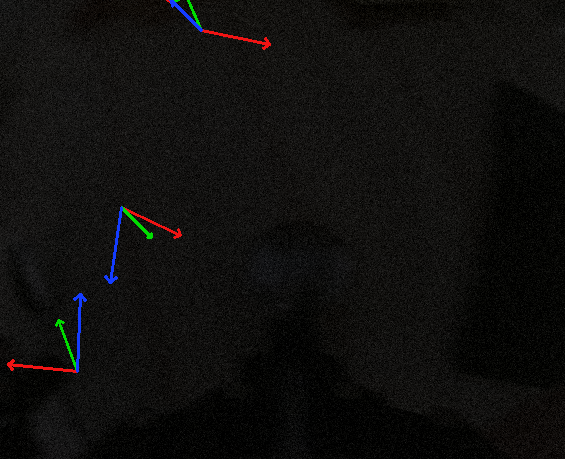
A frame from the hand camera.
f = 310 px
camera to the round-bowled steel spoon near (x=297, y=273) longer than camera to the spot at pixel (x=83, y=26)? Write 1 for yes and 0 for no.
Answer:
0
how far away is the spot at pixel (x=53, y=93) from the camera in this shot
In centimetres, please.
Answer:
17.6
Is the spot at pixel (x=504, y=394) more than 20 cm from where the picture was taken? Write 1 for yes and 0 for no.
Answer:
0
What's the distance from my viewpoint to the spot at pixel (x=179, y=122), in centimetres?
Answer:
15.3
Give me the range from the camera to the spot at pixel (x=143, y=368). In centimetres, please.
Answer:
13.3
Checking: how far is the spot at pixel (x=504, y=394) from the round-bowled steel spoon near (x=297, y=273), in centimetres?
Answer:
12.1
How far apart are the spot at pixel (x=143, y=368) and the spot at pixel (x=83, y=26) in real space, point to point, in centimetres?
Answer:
27.0
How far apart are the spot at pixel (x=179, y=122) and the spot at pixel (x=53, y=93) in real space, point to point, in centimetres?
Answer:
13.7
